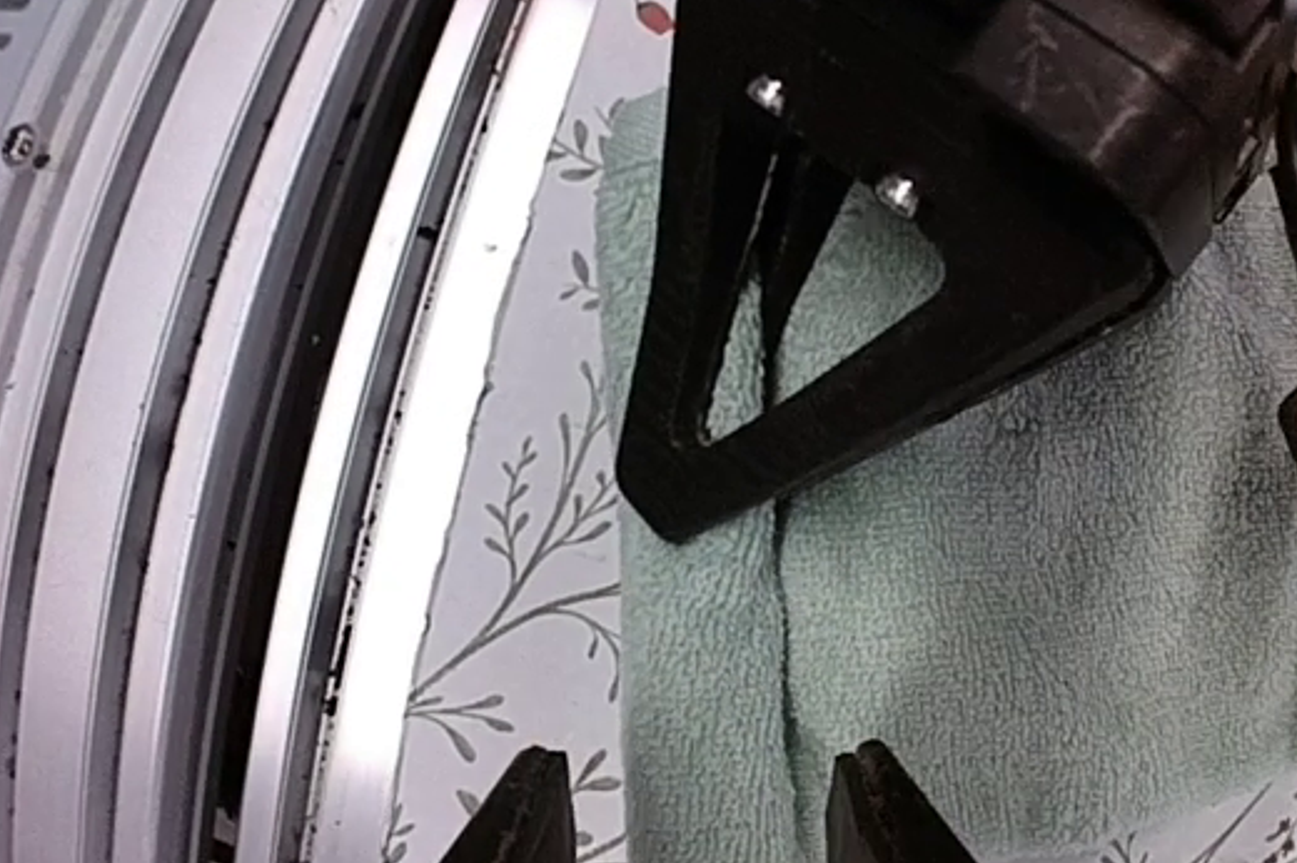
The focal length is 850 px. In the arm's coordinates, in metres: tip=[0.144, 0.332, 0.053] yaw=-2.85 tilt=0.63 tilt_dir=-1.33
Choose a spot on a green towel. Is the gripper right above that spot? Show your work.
Green towel: at (1076, 599)
Where the gripper would land: (694, 719)
Error right in the picture ~ 0.067 m
Error up in the picture ~ 0.014 m
Picture right, in the arm's axes = (cos(yaw), sin(yaw)) = (cos(-2.85), sin(-2.85)) = (-0.958, -0.287)
Picture up, in the arm's axes = (-sin(yaw), cos(yaw)) = (0.287, -0.958)
Move = error right * picture right + error up * picture up = 0.067 * (-0.958, -0.287) + 0.014 * (0.287, -0.958) = (-0.060, -0.033) m
New position = tip + move = (0.144, 0.332) + (-0.060, -0.033) = (0.084, 0.299) m
Distance to move = sqrt((-0.060)**2 + (-0.033)**2) = 0.068 m
Lined up (within 0.02 m)? 0.068 >= 0.02, so no
